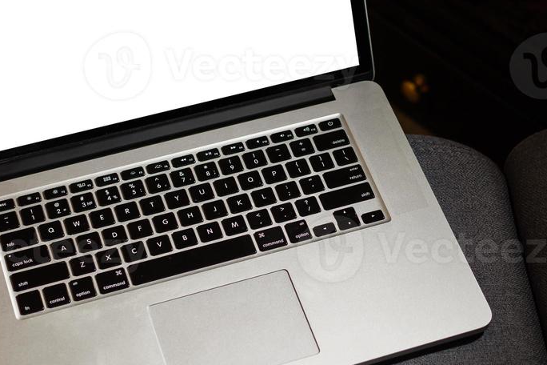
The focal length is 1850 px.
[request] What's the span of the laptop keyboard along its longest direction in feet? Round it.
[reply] 1
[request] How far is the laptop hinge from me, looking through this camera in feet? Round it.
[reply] 5
